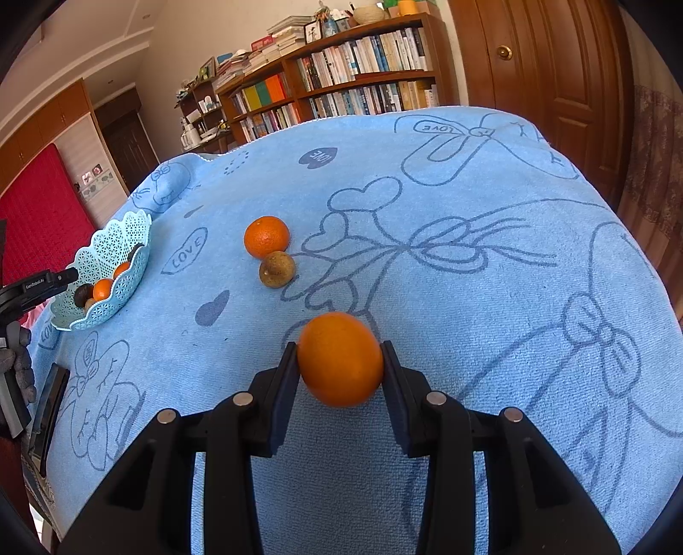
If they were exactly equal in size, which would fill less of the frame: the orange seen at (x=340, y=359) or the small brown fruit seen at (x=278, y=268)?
The small brown fruit.
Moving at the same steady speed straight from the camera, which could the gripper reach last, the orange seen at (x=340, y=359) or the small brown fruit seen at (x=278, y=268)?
The small brown fruit.
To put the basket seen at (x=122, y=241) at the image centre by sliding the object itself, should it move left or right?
Right.
